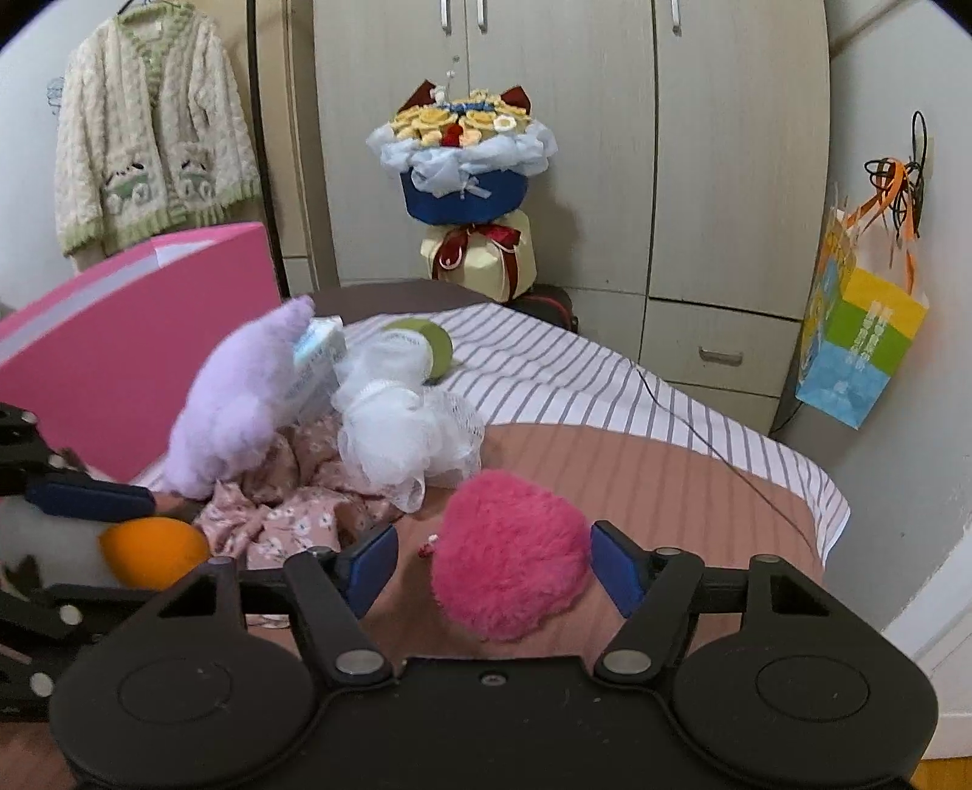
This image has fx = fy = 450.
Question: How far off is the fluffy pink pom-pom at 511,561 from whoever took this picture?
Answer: 5.4 in

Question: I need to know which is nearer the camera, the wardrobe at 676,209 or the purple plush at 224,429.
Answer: the purple plush

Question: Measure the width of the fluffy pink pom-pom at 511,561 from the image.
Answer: 2.1 in

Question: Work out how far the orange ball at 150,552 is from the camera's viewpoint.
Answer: 5.0 in

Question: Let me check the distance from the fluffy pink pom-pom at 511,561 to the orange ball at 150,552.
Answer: 5.2 in

